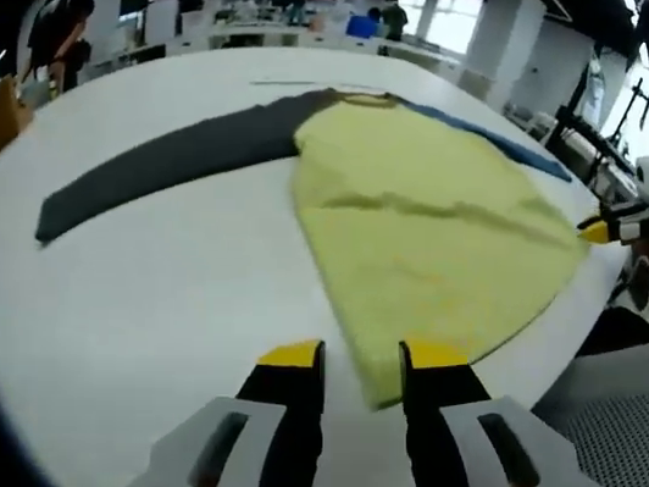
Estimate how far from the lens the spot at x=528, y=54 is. 216.4 centimeters
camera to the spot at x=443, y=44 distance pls 345.4 centimeters
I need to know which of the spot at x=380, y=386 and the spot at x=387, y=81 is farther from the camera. the spot at x=387, y=81
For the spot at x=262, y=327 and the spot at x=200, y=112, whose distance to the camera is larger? the spot at x=200, y=112
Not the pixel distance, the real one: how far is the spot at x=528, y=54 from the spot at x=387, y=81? 409.6 centimeters
